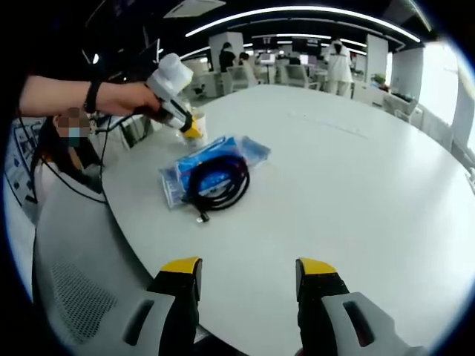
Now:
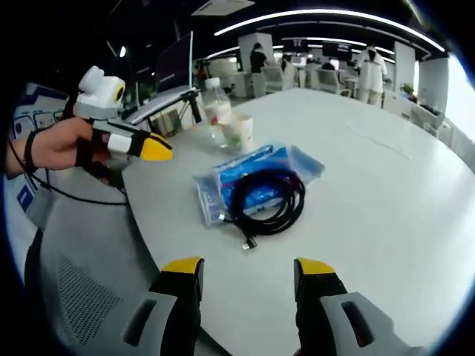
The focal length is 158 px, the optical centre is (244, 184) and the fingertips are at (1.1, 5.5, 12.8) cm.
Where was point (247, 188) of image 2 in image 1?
[202, 174]
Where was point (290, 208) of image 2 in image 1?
[237, 187]
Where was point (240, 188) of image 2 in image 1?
[196, 175]
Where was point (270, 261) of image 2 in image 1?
[222, 233]
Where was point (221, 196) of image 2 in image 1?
[180, 183]
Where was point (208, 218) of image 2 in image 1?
[171, 201]
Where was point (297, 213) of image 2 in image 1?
[243, 191]
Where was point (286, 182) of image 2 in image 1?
[235, 165]
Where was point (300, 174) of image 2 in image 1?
[248, 158]
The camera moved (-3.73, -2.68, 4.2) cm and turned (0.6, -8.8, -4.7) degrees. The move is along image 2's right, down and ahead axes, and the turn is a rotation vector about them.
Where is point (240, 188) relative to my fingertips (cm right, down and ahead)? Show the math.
Match in image 1: (196, 175)
Lens distortion: too large to triangulate
Depth ≈ 24.0 cm
Right of the camera = (x - centre x) * depth / focal length = (240 - 244) * 24.0 / 158 = -0.6 cm
Down from the camera = (y - centre y) * depth / focal length = (188 - 184) * 24.0 / 158 = 0.6 cm
From the fingertips = (right, down, depth) - fingertips = (-0.6, 0.6, 24.0) - (1.1, 5.5, 12.8) = (-1.7, -4.9, 11.2) cm
Between the fingers? no
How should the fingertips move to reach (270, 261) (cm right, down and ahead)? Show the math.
Match in image 1: (222, 233)
Lens distortion: too large to triangulate
Depth ≈ 17.6 cm
Right of the camera ≈ 3.2 cm
Down from the camera ≈ 9.5 cm
From the fingertips = (right, down, depth) - fingertips = (3.2, 9.5, 17.6) - (1.1, 5.5, 12.8) = (2.1, 4.0, 4.8) cm
Between the fingers? no
